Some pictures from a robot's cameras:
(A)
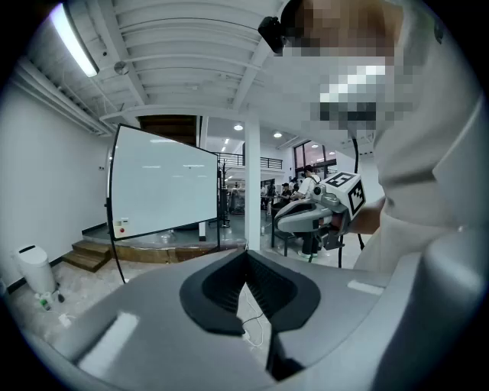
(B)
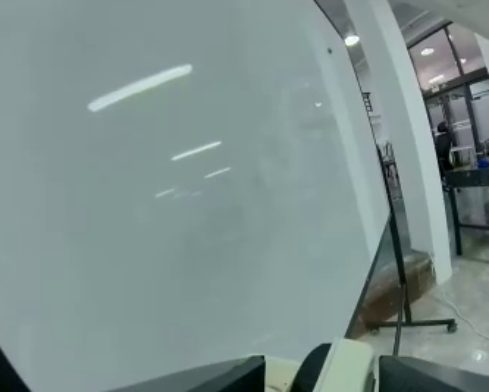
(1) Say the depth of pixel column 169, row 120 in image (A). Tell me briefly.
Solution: Around 1.93 metres.
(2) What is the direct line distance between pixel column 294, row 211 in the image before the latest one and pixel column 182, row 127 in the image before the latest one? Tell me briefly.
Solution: Estimated: 2.95 metres.
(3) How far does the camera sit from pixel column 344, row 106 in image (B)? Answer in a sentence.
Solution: Its depth is about 0.62 metres.
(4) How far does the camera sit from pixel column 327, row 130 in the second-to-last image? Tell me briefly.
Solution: About 2.61 metres.
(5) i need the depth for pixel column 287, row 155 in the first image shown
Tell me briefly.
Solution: Depth: 6.92 metres.
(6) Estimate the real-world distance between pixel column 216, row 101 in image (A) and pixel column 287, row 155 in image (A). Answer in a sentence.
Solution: That's roughly 6.13 metres.
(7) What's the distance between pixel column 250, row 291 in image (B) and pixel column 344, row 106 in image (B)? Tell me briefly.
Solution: approx 0.63 metres
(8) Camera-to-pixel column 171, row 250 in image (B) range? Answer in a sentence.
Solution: Pixel column 171, row 250 in image (B) sits about 0.15 metres away.
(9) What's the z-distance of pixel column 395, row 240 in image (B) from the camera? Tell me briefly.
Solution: Around 0.95 metres.
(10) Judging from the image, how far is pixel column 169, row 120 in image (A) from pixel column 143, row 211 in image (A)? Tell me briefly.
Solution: Around 2.18 metres, point to point.
